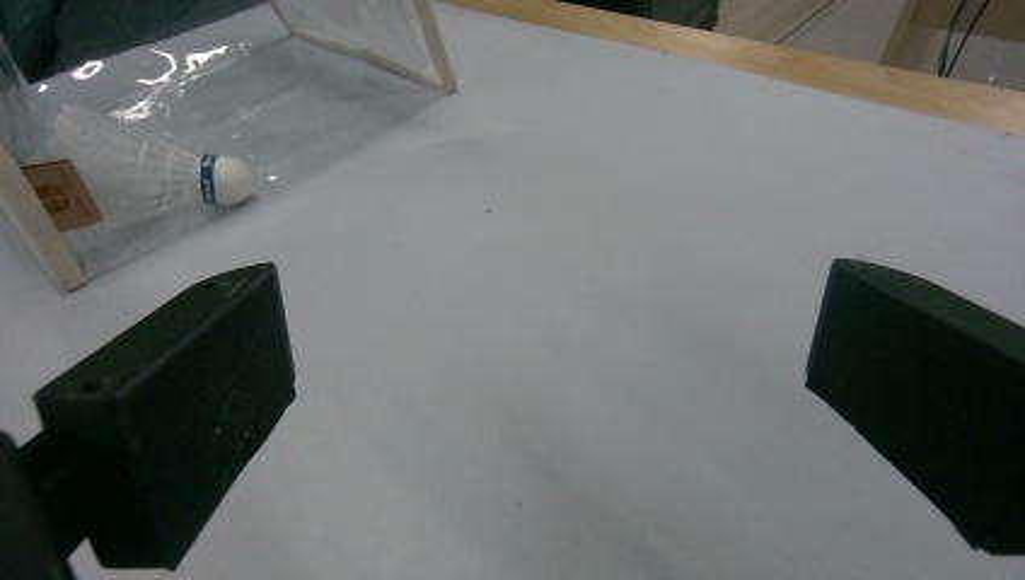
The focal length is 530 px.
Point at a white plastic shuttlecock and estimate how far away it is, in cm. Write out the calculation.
Location: (148, 177)
Opposite edges: (133, 221), (159, 141)
Span in the image = √((159 - 133)² + (221 - 141)²) = 84 px
True span ≈ 4.3 cm
Depth = focal length × true span / span in the image = 530 × 4.3 / 84 = 27.1 cm
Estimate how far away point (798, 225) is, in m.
0.236
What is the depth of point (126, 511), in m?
0.057
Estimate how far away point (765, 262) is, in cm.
22.3
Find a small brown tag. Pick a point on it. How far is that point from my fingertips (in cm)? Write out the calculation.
Where the fingertips would meet: pixel (552, 330), depth ≈ 11.2 cm
Small brown tag: pixel (54, 177), depth ≈ 22.5 cm
Forward = object depth - fingertip depth = 22.5 - 11.2 = 11.3 cm
Right of the fingertips ≈ -20.6 cm
Down from the fingertips ≈ -5.7 cm
Straight-line distance = √(forward² + right² + down²) = √(11.3² + (-20.6)² + (-5.7)²) = 24.2 cm
